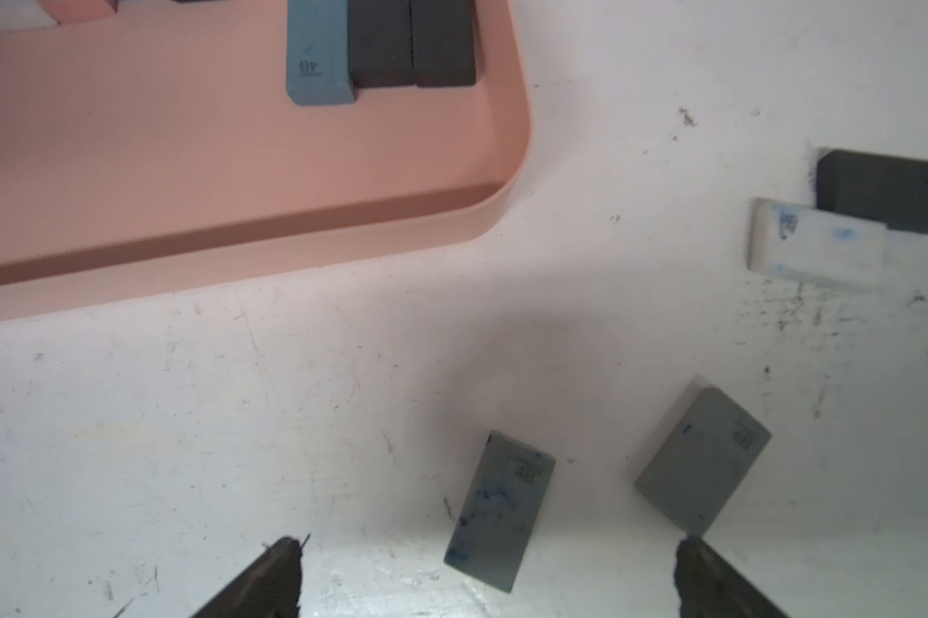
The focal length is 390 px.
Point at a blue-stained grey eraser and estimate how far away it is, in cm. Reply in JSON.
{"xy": [501, 510], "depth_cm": 13.5}
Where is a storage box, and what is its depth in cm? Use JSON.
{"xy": [176, 172], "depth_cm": 15.9}
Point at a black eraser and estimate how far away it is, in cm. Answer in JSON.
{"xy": [884, 191], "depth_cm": 15.0}
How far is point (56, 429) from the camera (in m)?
0.148
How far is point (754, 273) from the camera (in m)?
0.155
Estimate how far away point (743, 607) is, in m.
0.072
